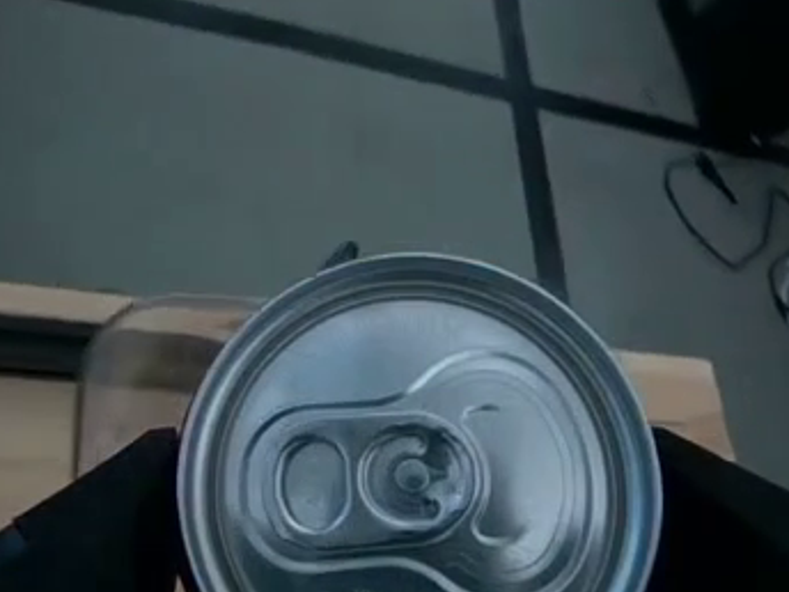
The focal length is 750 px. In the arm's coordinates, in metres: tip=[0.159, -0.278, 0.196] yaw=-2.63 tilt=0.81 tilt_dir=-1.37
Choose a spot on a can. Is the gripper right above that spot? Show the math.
Can: at (420, 494)
Where the gripper would land: (395, 455)
Offset right in the picture ≈ -0.005 m, ignoring height (the point only appears right of the landing spot because of the viewpoint)
Offset up in the picture ≈ -0.009 m
Picture right, in the arm's axes = (cos(yaw), sin(yaw)) = (cos(-2.63), sin(-2.63)) = (-0.872, -0.490)
Picture up, in the arm's axes = (-sin(yaw), cos(yaw)) = (0.490, -0.872)
Move = offset right × picture right + offset up × picture up = -0.005 × (-0.872, -0.490) + (-0.009) × (0.490, -0.872) = (0.000, 0.010) m
Goal = tip + move = (0.159, -0.278) + (0.000, 0.010) = (0.159, -0.268) m
Length of the move = √(0.000² + 0.010²) = 0.010 m
Lined up (within 0.02 m)? 0.010 < 0.02, so yes
